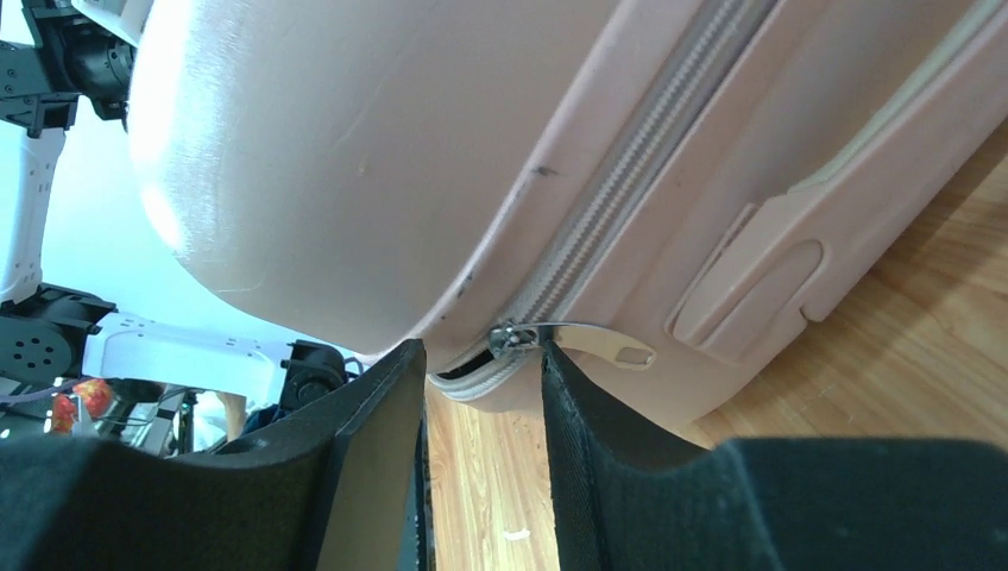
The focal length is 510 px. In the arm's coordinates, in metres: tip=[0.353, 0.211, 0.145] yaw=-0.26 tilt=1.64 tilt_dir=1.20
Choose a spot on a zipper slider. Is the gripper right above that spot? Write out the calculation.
Zipper slider: pixel (511, 339)
Spot straight below the gripper: (479, 349)
Error right in the image: about 0.011 m
Error up in the image: about -0.001 m
Image right, in the arm's axes = (cos(yaw), sin(yaw)) = (cos(-0.26), sin(-0.26)) = (0.966, -0.257)
Image up, in the arm's axes = (-sin(yaw), cos(yaw)) = (0.257, 0.966)
Move = error right * image right + error up * image up = 0.011 * (0.966, -0.257) + (-0.001) * (0.257, 0.966) = (0.010, -0.004) m
New position = tip + move = (0.353, 0.211) + (0.010, -0.004) = (0.363, 0.207) m
Length of the move = sqrt(0.010^2 + (-0.004)^2) = 0.011 m
Lined up (within 0.02 m)? 0.011 < 0.02, so yes
